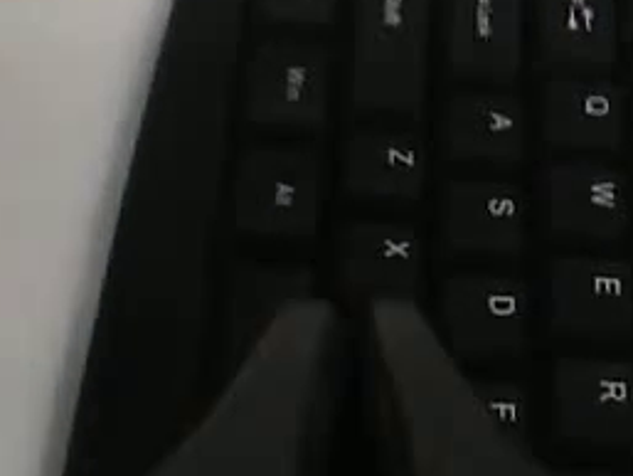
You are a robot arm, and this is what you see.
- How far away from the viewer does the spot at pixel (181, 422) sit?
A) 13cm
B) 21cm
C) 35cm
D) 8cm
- B) 21cm
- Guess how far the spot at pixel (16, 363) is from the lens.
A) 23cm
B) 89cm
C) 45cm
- A) 23cm
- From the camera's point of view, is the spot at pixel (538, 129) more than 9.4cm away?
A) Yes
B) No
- A) Yes
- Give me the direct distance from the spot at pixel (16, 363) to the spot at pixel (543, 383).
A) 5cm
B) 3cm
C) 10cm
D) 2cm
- C) 10cm
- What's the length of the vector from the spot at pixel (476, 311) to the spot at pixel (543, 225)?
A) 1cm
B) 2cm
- B) 2cm
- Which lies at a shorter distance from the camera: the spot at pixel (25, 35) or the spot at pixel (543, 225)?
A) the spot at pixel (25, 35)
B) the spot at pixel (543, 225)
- B) the spot at pixel (543, 225)
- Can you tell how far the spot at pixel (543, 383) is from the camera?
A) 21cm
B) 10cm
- A) 21cm
